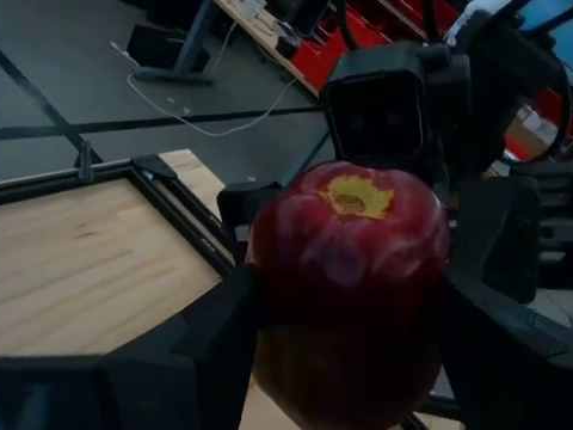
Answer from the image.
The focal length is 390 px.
What distance is pixel x=393, y=45 from the camera at?
1) 7.3 inches
2) 4.0 inches
1)
Does pixel x=134, y=49 appear closer to the camera than pixel x=213, y=306 in this picture?
1) No
2) Yes
1)
Estimate the distance that separates the apple seen at x=351, y=281 and pixel x=134, y=49.
1) 340.9 inches
2) 558.1 inches
3) 208.3 inches
4) 127.2 inches
4)
Could you estimate how far the apple seen at x=351, y=281 is from the camera?
1) 1.6 inches
2) 6.9 inches
3) 3.4 inches
4) 14.0 inches
3)
Tell me the distance from the viewpoint to pixel x=376, y=283.
1) 5.1 inches
2) 3.3 inches
2)
Camera distance of pixel x=183, y=127?
1) 167.9 inches
2) 465.6 inches
3) 100.9 inches
4) 279.6 inches
3)
